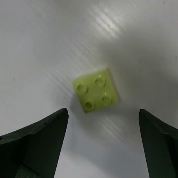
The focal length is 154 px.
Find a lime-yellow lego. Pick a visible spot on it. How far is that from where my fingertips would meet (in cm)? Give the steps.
Where the fingertips would meet: at (102, 112), depth ≈ 14.9 cm
Lime-yellow lego: at (96, 95), depth ≈ 13.1 cm
Forward = object depth - fingertip depth = 13.1 - 14.9 = -1.8 cm
Right of the fingertips ≈ -0.5 cm
Down from the fingertips ≈ -1.7 cm
Total distance = sqrt(forward^2 + right^2 + down^2) = sqrt((-1.8)^2 + (-0.5)^2 + (-1.7)^2) = 2.5 cm
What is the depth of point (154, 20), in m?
0.127
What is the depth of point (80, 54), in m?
0.140
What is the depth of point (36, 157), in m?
0.088
